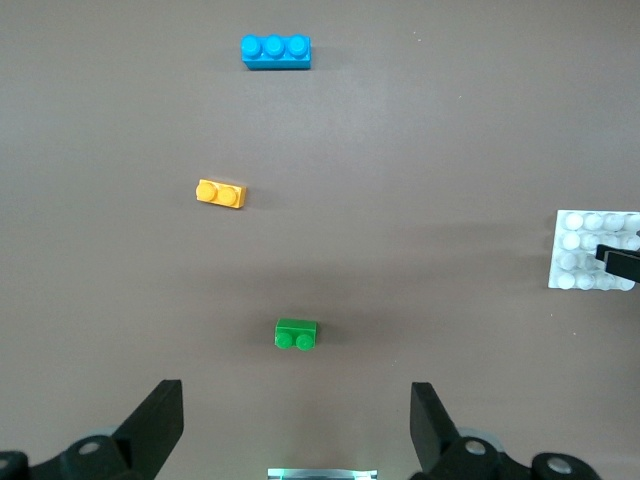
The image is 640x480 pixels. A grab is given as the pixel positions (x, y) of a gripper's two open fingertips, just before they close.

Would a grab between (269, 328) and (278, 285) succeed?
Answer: No

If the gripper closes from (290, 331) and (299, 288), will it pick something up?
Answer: No

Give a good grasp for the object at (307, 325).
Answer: [[295, 351], [297, 312]]

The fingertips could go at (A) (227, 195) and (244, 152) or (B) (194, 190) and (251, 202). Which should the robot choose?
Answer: B

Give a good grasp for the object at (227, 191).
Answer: [[220, 209], [226, 176]]

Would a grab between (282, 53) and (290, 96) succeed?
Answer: No

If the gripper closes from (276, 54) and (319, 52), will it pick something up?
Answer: No

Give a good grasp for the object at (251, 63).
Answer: [[262, 79], [265, 28]]

